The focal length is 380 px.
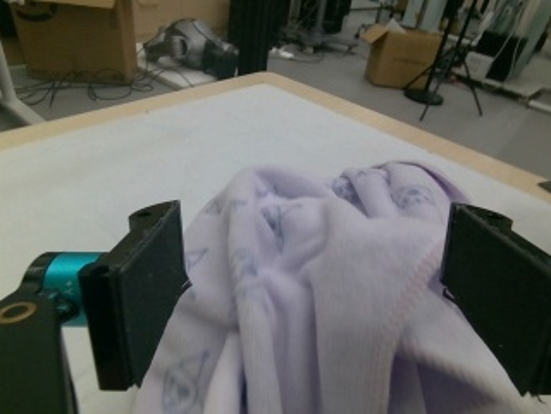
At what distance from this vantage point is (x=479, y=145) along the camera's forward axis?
2033 millimetres

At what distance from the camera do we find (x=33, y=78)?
1.99m

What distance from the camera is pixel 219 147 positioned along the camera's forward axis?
36.9 centimetres

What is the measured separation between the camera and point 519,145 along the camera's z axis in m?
2.12

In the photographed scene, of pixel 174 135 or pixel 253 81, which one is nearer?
pixel 174 135

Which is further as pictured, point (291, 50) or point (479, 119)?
point (291, 50)

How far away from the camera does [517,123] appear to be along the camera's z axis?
7.927 feet

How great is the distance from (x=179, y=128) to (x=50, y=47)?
2015 millimetres

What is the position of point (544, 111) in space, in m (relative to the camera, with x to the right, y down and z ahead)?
(1.965, -0.697, 2.692)

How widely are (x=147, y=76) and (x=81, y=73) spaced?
0.35 meters

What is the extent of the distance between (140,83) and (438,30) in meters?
2.61

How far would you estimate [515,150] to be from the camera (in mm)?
2053

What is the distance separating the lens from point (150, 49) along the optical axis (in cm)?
231.5

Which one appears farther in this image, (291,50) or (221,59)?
(291,50)

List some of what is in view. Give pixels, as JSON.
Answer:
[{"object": "lilac cloth", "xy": [317, 285]}]

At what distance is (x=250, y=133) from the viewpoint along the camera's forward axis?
1.315 ft

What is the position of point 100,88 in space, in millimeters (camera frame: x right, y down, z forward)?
(-945, -638, 2017)

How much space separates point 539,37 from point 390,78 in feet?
4.41
